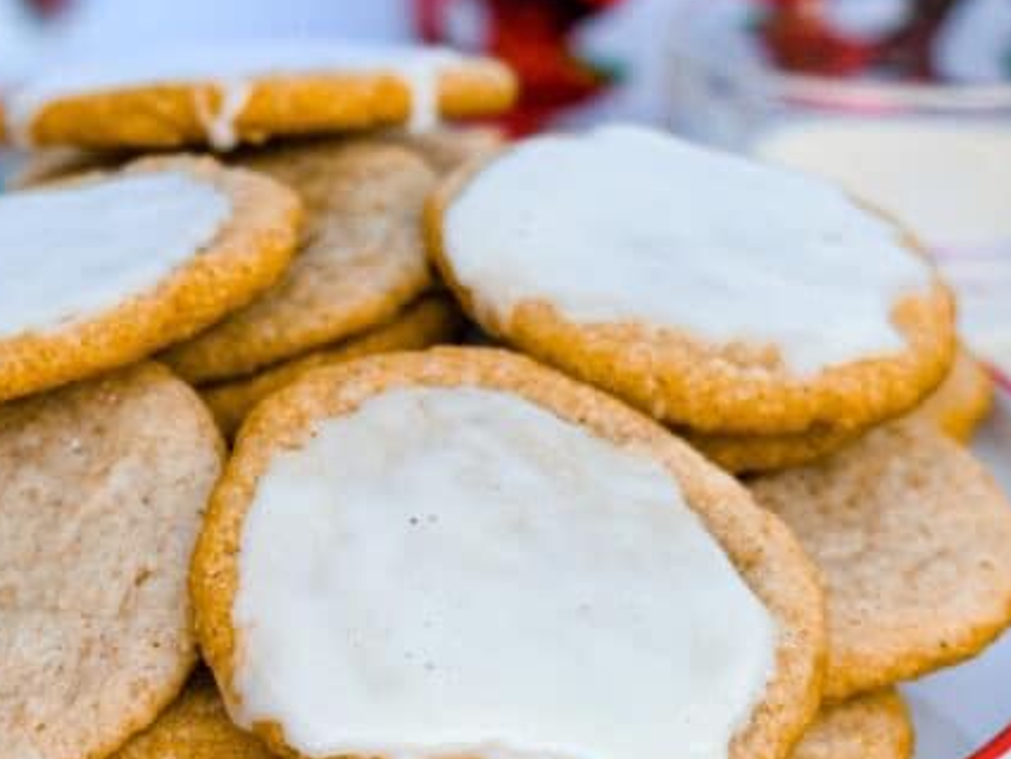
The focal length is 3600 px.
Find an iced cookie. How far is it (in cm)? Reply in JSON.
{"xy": [505, 615], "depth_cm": 39.8}
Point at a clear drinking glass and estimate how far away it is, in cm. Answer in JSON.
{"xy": [990, 165], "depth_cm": 60.2}
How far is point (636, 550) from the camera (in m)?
0.409
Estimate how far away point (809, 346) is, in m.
0.438
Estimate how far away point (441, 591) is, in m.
0.400
